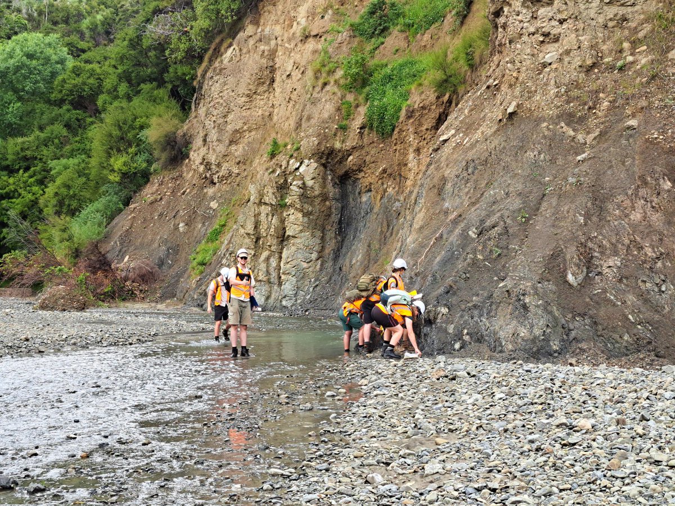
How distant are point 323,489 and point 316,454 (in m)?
0.94

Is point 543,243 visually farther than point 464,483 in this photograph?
Yes

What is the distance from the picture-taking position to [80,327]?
1778cm

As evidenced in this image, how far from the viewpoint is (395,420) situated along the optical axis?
23.5 feet

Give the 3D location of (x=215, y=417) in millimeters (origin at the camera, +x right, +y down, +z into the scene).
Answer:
(-1429, 1930, 7629)

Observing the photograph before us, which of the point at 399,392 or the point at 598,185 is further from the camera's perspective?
the point at 598,185

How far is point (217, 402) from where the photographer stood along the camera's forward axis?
8.43 metres

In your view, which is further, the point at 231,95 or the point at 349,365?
the point at 231,95

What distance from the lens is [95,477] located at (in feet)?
18.5

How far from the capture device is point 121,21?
57.3 metres

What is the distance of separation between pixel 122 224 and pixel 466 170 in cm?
2518

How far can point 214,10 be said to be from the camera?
34562mm

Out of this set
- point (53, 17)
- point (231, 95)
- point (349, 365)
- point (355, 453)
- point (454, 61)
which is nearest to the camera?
point (355, 453)

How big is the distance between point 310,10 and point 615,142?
2015 cm

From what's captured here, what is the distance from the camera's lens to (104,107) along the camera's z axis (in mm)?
43750

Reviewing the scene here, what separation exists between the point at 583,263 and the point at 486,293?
167 centimetres

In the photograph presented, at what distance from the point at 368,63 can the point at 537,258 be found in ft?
49.7

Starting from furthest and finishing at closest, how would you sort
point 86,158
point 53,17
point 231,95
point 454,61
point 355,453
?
1. point 53,17
2. point 86,158
3. point 231,95
4. point 454,61
5. point 355,453

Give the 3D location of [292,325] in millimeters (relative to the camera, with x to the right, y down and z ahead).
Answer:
(-1302, 2105, 18938)

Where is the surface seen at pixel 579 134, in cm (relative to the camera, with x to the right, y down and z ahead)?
(485, -237, 1303)

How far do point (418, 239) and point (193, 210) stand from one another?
2020cm

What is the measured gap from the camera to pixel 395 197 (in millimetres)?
21516

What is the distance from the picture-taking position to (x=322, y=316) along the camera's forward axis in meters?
21.4
